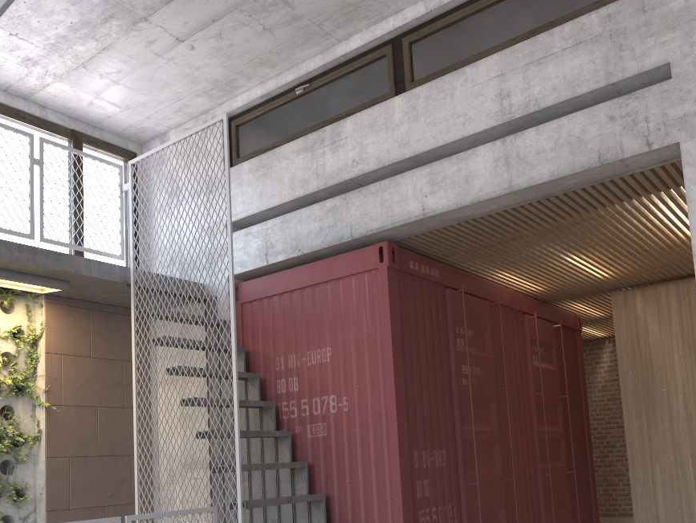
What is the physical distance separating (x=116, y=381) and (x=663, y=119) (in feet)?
18.2

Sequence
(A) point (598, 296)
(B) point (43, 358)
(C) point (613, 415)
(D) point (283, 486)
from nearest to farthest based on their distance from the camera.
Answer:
(D) point (283, 486)
(B) point (43, 358)
(A) point (598, 296)
(C) point (613, 415)

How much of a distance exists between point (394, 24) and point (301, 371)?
125 inches

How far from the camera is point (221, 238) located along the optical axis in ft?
24.4

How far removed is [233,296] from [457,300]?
8.06 feet

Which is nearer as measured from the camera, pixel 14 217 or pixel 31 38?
pixel 31 38

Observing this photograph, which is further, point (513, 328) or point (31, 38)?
point (513, 328)

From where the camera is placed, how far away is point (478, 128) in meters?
5.79

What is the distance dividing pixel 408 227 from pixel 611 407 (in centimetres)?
791

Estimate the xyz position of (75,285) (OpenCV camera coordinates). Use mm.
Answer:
(-2556, 232, 6684)

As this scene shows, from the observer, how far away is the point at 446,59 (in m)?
6.24

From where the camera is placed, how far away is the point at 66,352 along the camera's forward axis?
6916 millimetres

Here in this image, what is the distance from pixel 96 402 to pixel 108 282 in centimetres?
132

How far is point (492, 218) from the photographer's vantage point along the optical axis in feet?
19.9

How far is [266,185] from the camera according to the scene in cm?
718

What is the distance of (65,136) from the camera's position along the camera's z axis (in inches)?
307

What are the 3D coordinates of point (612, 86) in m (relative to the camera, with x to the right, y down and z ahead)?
(1.86, -1.21, 5.23)

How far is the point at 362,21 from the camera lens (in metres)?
6.62

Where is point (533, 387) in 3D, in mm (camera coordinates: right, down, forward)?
(2200, 1483, 8207)

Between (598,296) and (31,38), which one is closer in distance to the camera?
(31,38)

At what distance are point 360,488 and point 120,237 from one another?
3.25 meters

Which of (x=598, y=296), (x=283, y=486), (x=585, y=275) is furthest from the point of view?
(x=598, y=296)

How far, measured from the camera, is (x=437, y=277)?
689 centimetres
